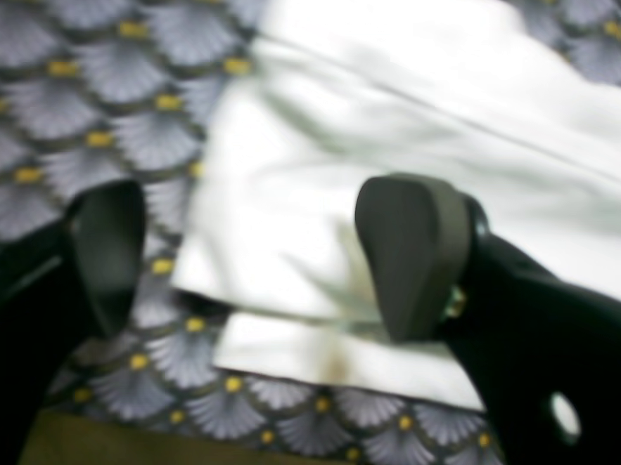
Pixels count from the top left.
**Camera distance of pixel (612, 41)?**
~162 mm

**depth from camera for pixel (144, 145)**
~138 mm

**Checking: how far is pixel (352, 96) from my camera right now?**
~140 mm

